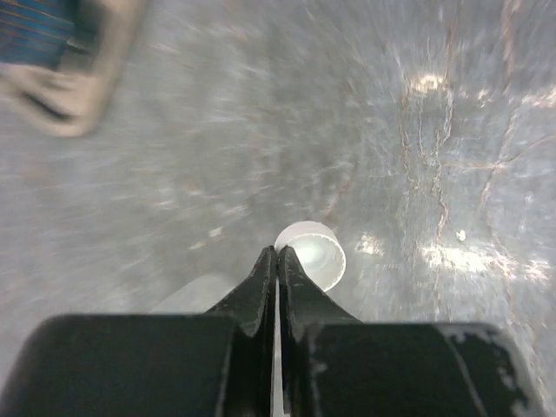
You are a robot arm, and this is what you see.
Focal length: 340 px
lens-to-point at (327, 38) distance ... 9.9 in
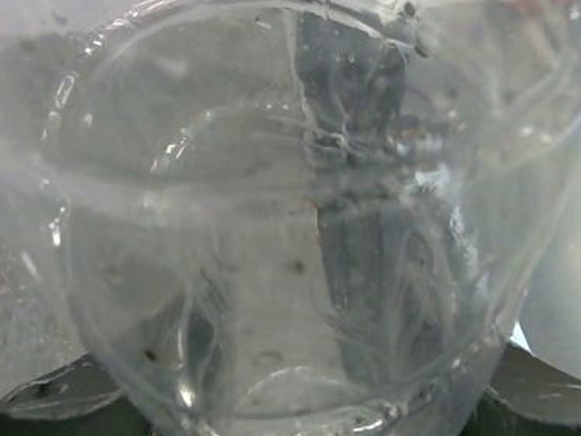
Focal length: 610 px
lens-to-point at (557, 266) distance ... 18.5 in
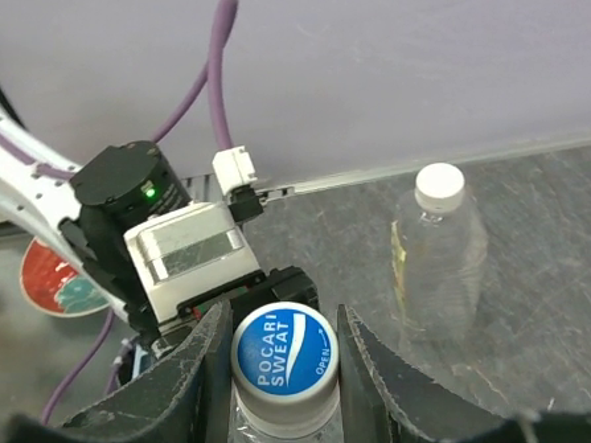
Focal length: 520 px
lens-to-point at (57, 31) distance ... 25.1 in
